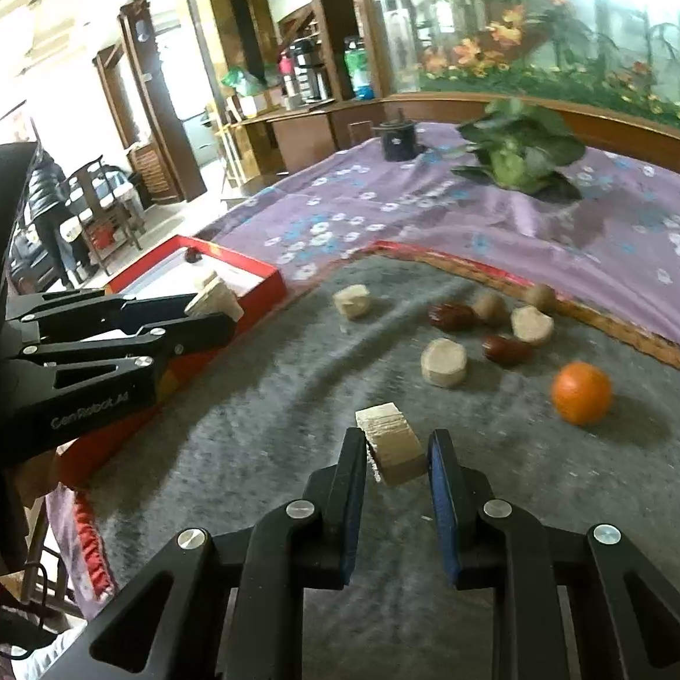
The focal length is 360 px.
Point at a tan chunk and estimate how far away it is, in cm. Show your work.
Position in the image: (391, 443)
Endpoints: (377, 405), (409, 480)
Apparent size = sqrt((409 - 377)**2 + (480 - 405)**2) = 82 px
Actual size ~ 2.8 cm
Depth = focal length * actual size / apparent size = 360 * 2.8 / 82 = 12.3 cm
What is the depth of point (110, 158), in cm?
297.7
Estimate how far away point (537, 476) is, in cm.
16.8
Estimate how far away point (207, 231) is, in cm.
45.2
